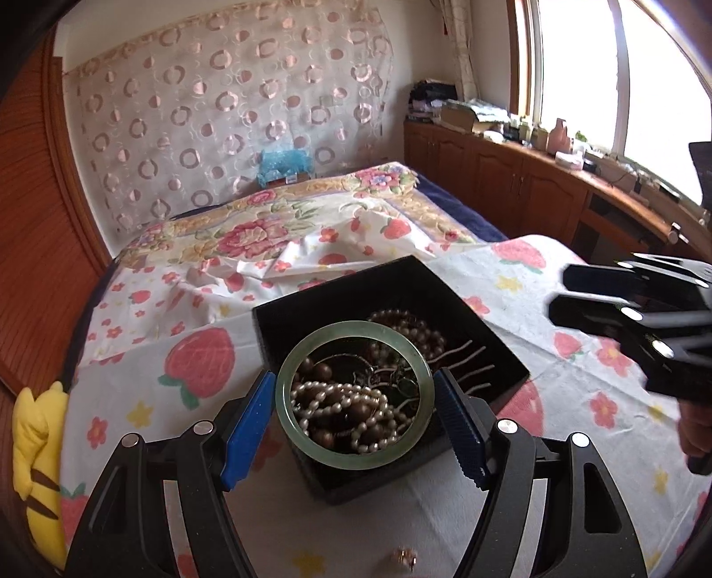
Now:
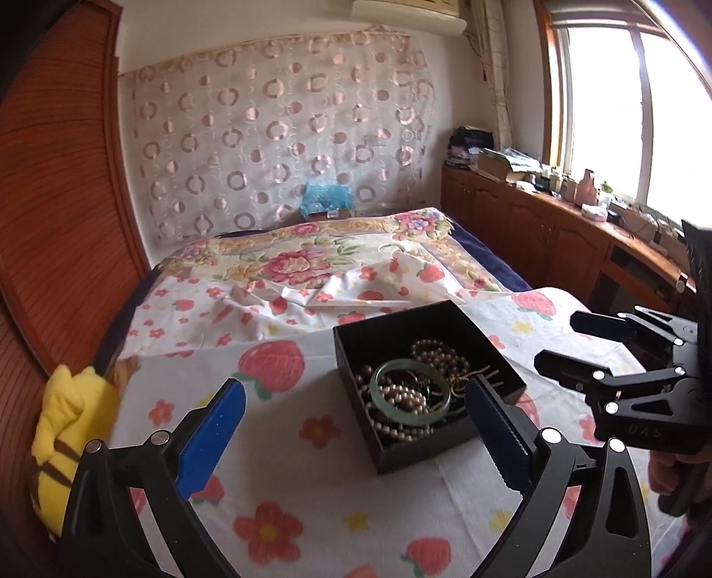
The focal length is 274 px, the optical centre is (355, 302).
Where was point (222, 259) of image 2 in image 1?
[177, 241]
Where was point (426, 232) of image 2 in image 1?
[390, 187]
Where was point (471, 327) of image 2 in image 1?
[443, 291]
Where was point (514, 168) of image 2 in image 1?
[480, 118]
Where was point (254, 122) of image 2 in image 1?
[202, 96]
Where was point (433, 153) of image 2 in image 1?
[393, 109]
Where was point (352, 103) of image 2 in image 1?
[304, 65]
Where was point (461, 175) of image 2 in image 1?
[424, 129]
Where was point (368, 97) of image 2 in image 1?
[321, 57]
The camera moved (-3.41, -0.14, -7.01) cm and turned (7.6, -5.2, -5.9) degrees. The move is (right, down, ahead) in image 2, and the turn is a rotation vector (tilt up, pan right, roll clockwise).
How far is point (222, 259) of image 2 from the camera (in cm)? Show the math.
Same point in image 1: (177, 241)
Lens distortion: too large to triangulate
Estimated depth ~ 110.5 cm
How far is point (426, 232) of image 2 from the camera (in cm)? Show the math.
Same point in image 1: (390, 187)
Lens distortion: too large to triangulate
Estimated depth ~ 126.4 cm
